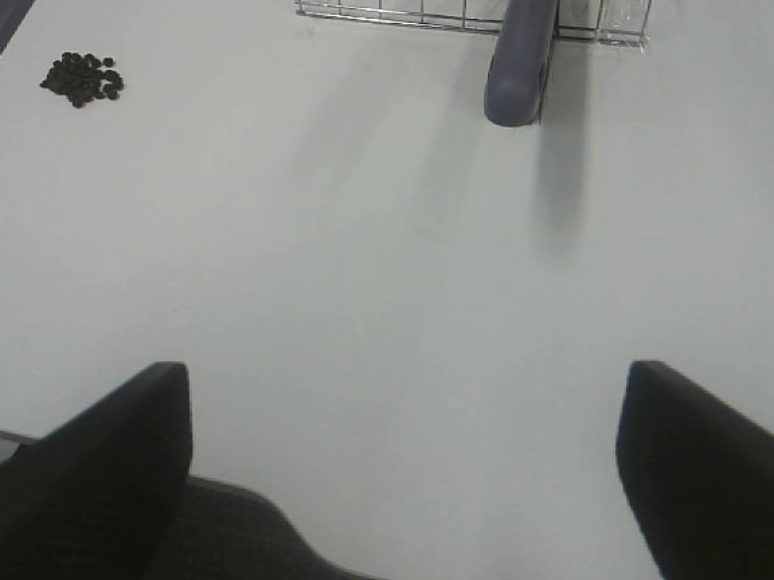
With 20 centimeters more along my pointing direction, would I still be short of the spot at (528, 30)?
Yes
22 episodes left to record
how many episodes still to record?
22 episodes
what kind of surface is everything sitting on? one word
Table
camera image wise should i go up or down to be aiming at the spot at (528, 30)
Up, in the image.
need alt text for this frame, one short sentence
A pale tabletop with a small pile of dark bits, a wire rack and a dark grey handle near the top.
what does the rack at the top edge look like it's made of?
Metal wire
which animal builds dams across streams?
The beaver
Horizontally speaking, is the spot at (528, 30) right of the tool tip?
Yes
